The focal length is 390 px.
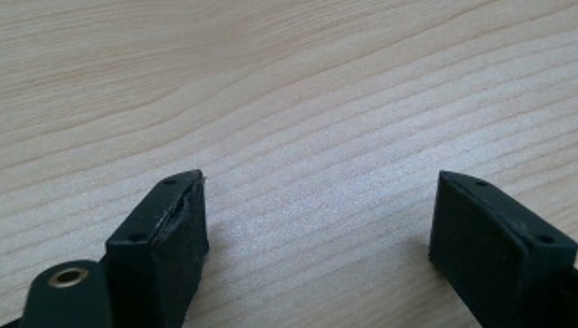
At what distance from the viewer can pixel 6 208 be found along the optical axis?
0.371 feet

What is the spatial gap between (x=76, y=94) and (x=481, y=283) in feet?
0.45

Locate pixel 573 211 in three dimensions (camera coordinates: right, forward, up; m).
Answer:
(0.083, 0.115, -0.014)

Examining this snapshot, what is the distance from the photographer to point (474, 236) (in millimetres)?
75

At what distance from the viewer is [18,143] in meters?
0.12

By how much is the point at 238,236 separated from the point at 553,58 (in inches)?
5.25

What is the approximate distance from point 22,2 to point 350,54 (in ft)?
0.45

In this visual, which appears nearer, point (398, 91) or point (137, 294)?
point (137, 294)

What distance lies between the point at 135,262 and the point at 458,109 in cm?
11.5

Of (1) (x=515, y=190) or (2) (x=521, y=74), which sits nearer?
(1) (x=515, y=190)

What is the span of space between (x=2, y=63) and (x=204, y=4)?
80mm

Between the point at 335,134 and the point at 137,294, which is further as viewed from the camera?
the point at 335,134

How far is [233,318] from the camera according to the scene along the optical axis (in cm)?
9.8

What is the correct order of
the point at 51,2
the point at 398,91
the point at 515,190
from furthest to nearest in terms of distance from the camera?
the point at 51,2
the point at 398,91
the point at 515,190

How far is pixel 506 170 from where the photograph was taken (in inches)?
4.79

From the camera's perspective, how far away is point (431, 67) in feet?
0.47

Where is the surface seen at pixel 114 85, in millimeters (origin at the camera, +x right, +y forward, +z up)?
(-62, 139, 28)

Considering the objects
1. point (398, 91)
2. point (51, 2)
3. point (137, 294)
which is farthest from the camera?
point (51, 2)

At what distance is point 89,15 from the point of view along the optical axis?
0.16 m

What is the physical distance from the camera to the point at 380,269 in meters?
0.10

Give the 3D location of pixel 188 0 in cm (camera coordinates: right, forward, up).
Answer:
(-4.2, 16.4, 6.8)

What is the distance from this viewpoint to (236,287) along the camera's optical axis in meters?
0.10

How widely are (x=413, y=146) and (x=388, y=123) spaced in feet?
0.04
